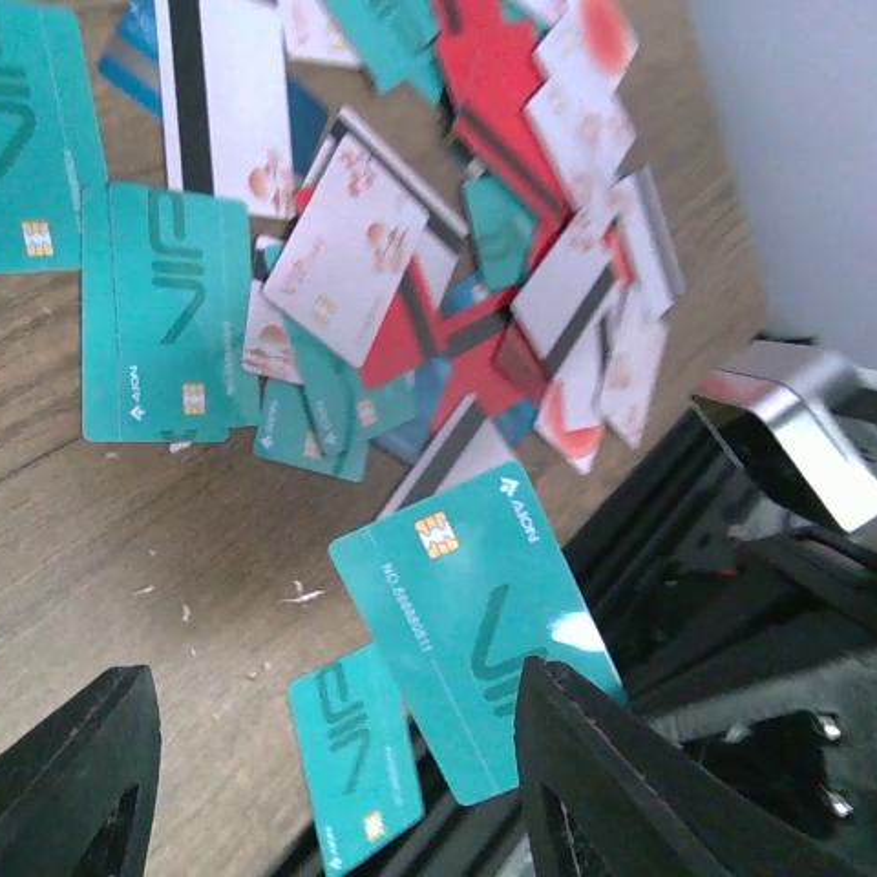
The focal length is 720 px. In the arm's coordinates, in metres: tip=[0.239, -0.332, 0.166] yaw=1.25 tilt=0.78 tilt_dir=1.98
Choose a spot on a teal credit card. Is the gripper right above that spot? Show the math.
Teal credit card: pixel (0, 68)
Where the gripper would land: (35, 581)
Error right in the image ≈ -0.012 m
Error up in the image ≈ 0.161 m
Image right, in the arm's axes = (cos(yaw), sin(yaw)) = (cos(1.25), sin(1.25)) = (0.315, 0.949)
Image up, in the arm's axes = (-sin(yaw), cos(yaw)) = (-0.949, 0.315)
Move = error right × image right + error up × image up = -0.012 × (0.315, 0.949) + 0.161 × (-0.949, 0.315) = (-0.157, 0.039) m
Goal = tip + move = (0.239, -0.332) + (-0.157, 0.039) = (0.082, -0.293) m
Distance to move = √((-0.157)² + 0.039²) = 0.162 m
Lined up (within 0.02 m)? 0.162 ≥ 0.02, so no
